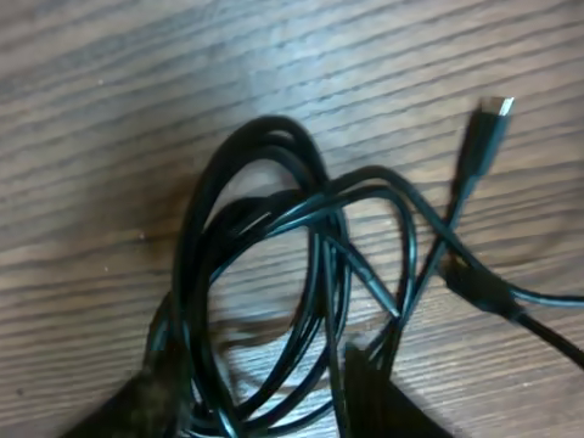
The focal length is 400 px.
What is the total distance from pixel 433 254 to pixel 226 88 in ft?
0.364

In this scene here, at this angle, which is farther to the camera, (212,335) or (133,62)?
(212,335)

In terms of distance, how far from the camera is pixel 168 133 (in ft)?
0.479

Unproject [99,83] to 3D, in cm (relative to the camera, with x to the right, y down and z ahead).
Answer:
(-7.0, -4.9, 13.8)

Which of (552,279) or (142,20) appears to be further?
(552,279)

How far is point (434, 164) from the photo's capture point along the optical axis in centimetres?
16.7

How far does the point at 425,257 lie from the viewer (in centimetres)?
17.6

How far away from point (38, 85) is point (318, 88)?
0.102 meters

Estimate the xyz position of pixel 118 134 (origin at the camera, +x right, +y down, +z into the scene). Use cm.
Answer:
(-6.4, -3.1, 14.3)

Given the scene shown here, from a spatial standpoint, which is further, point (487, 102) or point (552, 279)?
point (552, 279)

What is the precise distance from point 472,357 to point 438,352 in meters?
0.018

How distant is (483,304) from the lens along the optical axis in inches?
7.12

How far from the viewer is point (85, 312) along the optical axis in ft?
0.508

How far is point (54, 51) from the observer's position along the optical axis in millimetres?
133

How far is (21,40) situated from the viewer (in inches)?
5.14

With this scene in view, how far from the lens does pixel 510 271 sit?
185 mm

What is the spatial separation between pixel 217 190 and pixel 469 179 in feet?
0.344
